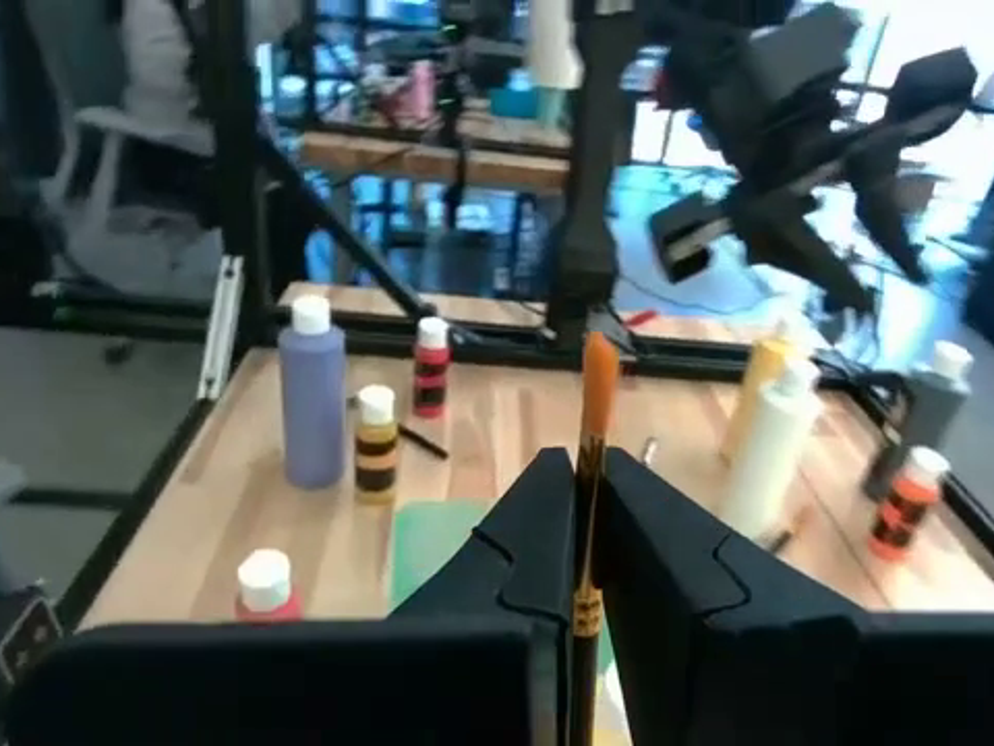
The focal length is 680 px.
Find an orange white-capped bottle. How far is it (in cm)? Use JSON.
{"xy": [916, 485], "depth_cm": 55.2}
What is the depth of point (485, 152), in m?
1.756
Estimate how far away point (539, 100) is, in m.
2.116
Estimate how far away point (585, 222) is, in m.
0.724
